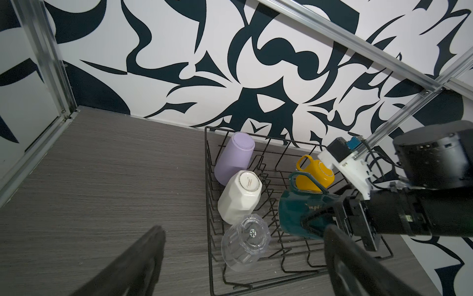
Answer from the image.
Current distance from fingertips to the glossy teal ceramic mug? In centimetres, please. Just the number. 24
